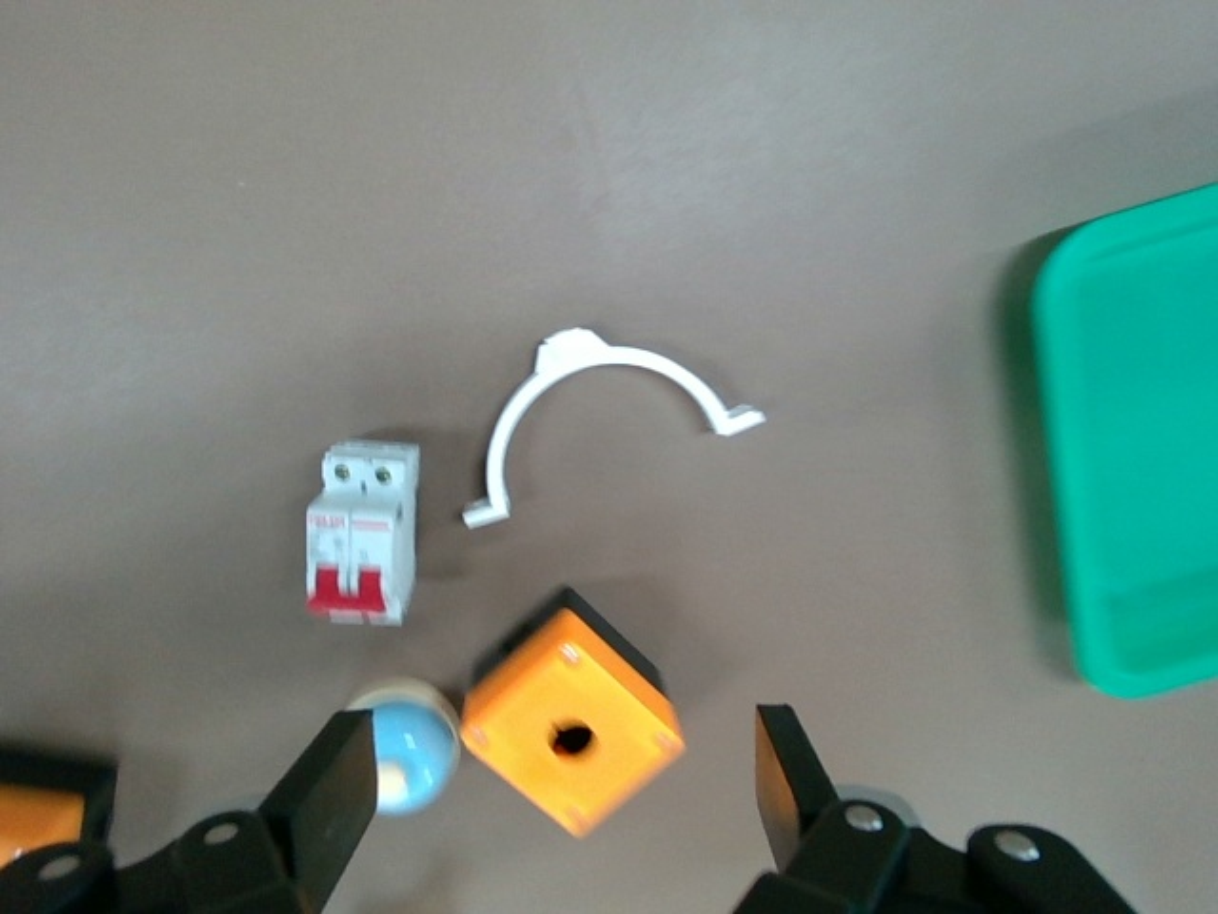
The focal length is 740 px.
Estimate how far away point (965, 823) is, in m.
0.457
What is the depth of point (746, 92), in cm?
33.7
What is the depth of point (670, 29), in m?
0.328
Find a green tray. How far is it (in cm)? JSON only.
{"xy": [1127, 290], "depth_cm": 37.5}
